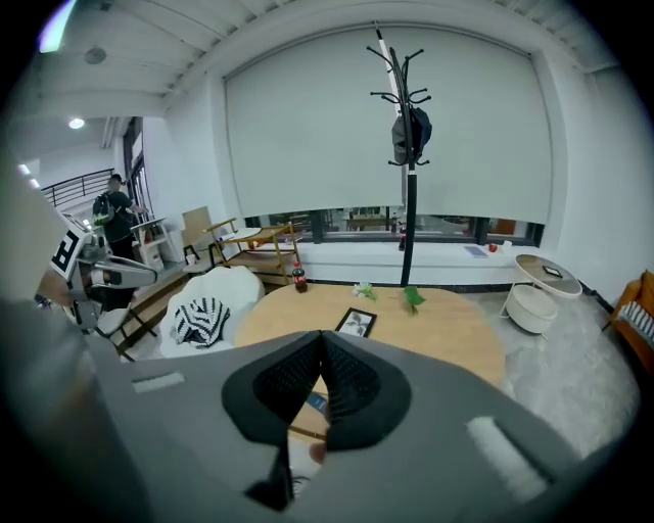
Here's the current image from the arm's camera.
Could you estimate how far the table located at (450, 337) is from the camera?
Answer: ~37.9 centimeters
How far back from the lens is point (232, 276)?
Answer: ~107.0 centimeters
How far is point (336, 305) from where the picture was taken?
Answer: ~62.0 centimeters
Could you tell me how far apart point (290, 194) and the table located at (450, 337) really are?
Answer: ~151.3 centimeters
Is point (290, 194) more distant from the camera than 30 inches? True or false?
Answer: true
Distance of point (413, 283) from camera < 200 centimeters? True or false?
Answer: true
